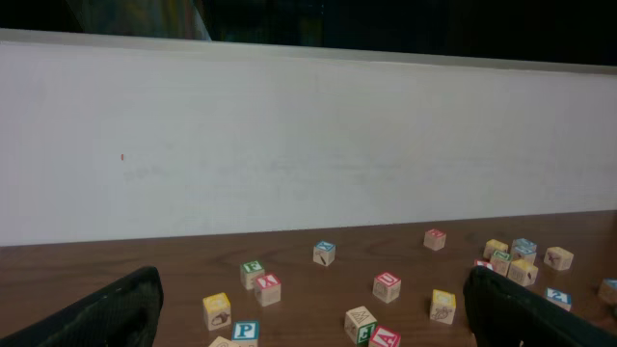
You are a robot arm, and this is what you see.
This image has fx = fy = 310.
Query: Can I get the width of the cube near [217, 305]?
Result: about 1.2 inches
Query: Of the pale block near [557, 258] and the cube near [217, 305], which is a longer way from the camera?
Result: the pale block
